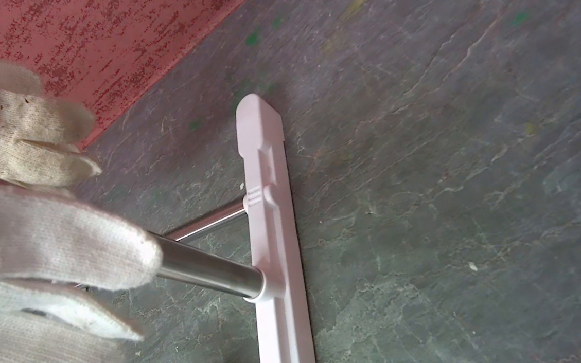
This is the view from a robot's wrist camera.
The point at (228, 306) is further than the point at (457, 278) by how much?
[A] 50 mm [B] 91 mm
B

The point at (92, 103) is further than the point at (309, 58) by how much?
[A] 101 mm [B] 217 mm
B

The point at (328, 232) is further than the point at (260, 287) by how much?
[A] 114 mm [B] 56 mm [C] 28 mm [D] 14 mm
B

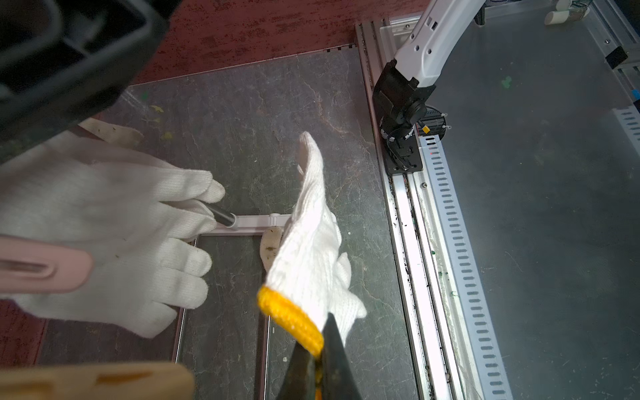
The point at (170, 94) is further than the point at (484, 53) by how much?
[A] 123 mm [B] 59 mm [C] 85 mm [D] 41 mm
C

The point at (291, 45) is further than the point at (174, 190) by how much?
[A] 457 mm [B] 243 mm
A

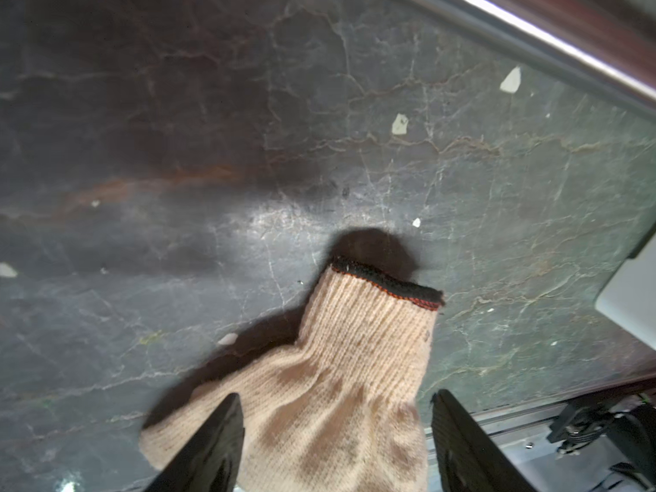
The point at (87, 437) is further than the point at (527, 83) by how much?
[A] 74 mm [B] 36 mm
B

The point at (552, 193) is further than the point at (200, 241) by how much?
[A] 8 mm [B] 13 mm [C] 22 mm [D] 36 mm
D

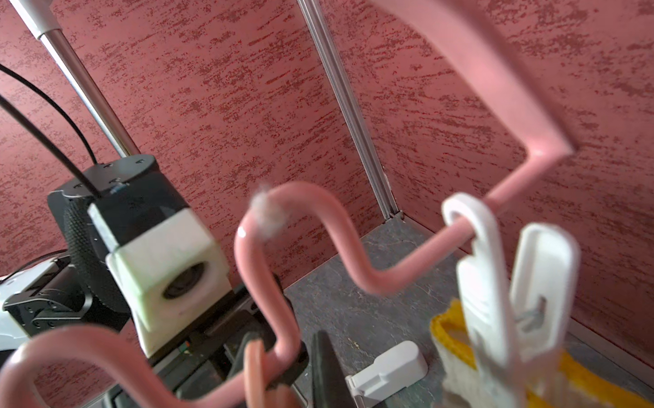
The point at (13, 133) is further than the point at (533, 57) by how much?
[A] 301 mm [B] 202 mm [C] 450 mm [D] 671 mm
B

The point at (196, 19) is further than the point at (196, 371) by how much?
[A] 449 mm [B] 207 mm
A

